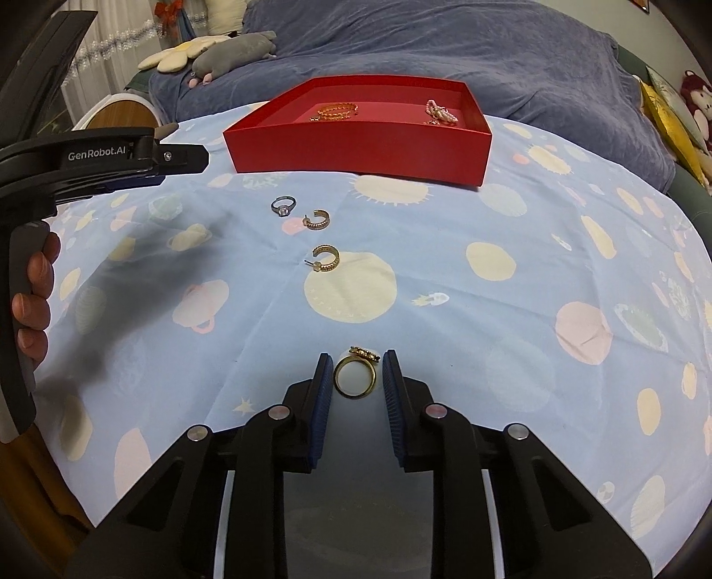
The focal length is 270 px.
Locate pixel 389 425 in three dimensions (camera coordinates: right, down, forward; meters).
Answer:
(0.014, 0.059, 0.108)

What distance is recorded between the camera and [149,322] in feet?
0.471

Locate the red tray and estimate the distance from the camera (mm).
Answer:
(356, 147), 201 mm

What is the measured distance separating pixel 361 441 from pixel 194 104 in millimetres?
1286

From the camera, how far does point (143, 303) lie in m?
0.153

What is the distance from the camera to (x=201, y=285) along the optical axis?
0.524 ft

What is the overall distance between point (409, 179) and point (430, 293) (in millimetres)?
117

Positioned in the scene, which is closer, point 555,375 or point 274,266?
point 555,375

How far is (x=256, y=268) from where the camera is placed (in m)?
0.166

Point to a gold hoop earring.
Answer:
(325,259)

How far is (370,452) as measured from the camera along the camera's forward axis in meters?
0.102

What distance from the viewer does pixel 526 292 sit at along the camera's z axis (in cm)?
14.4

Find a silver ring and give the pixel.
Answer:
(284, 206)

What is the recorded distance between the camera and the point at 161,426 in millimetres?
104

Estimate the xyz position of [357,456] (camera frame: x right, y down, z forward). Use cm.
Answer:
(0.1, 7.1, 10.1)

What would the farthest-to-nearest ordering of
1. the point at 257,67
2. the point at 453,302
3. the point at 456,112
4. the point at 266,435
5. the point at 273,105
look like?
1. the point at 257,67
2. the point at 456,112
3. the point at 273,105
4. the point at 453,302
5. the point at 266,435

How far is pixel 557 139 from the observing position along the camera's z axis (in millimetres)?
291

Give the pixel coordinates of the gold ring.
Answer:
(356, 377)

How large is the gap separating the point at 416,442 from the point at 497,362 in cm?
7.5

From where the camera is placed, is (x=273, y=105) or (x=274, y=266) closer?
(x=274, y=266)

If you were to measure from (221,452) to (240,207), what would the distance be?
194mm
